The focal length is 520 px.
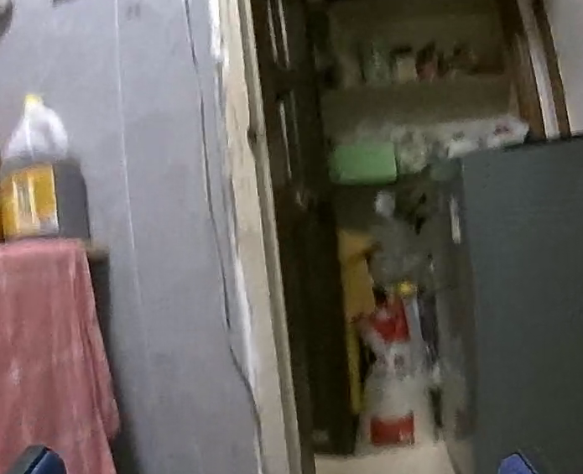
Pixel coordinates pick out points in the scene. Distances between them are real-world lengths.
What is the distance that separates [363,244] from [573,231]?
77.0cm

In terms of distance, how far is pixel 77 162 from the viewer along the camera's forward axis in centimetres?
76.8

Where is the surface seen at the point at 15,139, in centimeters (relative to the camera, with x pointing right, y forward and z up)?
(-43.3, 72.7, 16.6)

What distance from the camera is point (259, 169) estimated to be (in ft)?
2.46

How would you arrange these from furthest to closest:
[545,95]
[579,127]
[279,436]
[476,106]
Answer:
1. [476,106]
2. [545,95]
3. [579,127]
4. [279,436]

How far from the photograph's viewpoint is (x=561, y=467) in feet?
3.23

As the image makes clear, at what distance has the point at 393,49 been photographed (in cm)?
195.0

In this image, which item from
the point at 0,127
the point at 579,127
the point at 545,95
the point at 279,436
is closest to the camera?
the point at 279,436

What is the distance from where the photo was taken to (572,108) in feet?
5.07

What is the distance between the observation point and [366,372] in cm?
161.8

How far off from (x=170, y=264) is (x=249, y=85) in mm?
292

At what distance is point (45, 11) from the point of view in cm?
79.1

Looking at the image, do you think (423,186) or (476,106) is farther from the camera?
(476,106)

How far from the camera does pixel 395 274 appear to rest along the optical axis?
1697mm

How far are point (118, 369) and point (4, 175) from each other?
36.1 centimetres

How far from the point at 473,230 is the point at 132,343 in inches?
27.14

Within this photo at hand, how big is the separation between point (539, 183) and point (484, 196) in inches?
5.08

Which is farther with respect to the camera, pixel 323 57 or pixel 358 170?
pixel 323 57

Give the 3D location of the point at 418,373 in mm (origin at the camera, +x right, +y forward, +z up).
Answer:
(409, 1578, -430)

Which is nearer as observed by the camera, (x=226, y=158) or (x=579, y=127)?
(x=226, y=158)

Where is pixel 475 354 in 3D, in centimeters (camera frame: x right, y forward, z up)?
(39.2, 102.6, -24.1)

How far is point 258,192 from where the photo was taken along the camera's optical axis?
0.74 meters

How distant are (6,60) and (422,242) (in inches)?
51.85
